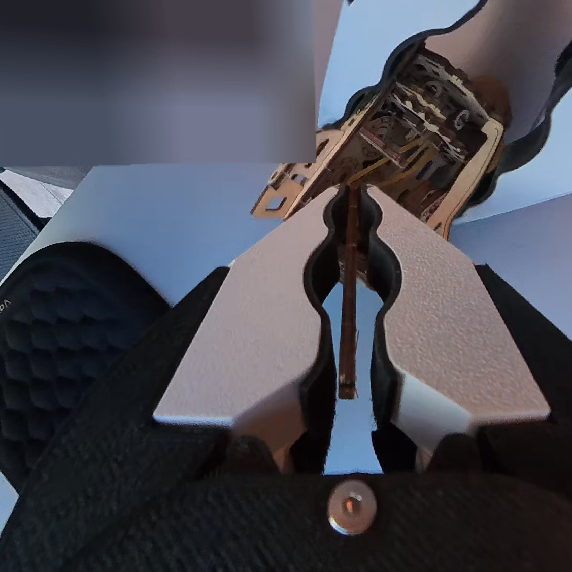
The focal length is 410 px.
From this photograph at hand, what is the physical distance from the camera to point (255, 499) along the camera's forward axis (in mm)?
57

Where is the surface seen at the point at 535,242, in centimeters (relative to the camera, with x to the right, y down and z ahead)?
(12.4, -2.1, 18.2)

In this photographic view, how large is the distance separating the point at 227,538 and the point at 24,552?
26mm

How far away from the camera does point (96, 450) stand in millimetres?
71

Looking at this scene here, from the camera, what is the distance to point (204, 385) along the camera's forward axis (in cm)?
7.6

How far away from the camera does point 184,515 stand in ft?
0.188

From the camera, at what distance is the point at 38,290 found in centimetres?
25.6

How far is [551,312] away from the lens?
0.601 feet

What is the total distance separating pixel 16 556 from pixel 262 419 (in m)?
0.032

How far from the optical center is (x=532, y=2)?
0.167m

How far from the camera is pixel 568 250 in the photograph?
17.7cm

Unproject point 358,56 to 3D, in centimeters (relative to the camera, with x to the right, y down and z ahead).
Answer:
(2.3, -7.3, 11.8)

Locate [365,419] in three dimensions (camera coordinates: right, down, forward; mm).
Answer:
(44, 67, 221)

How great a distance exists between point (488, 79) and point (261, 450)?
0.167 m

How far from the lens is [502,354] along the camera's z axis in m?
0.071
